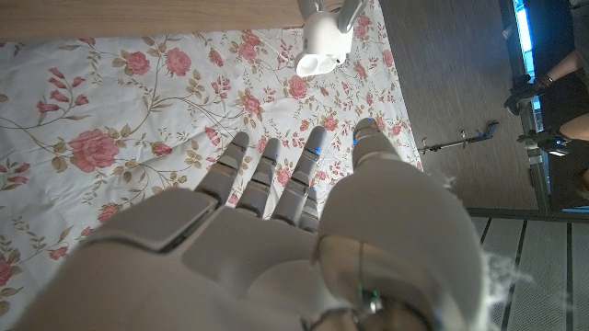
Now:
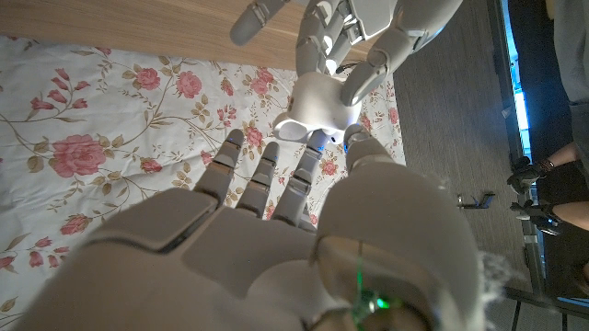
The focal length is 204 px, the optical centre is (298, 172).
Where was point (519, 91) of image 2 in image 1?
[521, 7]
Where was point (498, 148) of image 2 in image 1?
[500, 73]
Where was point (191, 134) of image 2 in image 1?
[192, 112]
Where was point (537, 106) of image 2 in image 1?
[540, 18]
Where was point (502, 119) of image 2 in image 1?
[503, 41]
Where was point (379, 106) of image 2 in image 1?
[372, 50]
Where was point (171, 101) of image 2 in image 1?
[165, 82]
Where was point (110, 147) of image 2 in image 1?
[120, 137]
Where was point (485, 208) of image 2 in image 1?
[489, 138]
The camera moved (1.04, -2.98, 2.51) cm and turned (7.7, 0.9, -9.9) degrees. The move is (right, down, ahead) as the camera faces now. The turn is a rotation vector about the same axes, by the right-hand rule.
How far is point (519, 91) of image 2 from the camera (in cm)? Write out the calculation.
In image 1: (521, 7)
Lens distortion: small, but non-square pixels can throw off triangulation
Estimated depth ≈ 133.3 cm
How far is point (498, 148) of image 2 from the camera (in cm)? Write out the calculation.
In image 1: (500, 73)
Lens distortion: small, but non-square pixels can throw off triangulation
Estimated depth ≈ 141.5 cm
